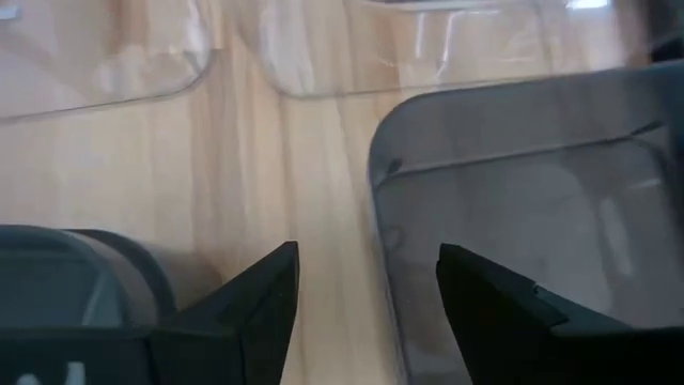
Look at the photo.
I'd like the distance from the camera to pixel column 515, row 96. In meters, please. 0.204 m, roughly.
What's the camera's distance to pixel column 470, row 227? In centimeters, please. I'd say 19.0 cm.
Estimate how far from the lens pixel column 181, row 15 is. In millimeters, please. 196 mm, roughly.
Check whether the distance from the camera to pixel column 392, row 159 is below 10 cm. no
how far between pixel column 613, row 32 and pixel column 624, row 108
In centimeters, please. 5.0 cm or so.
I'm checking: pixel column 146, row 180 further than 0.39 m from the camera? no
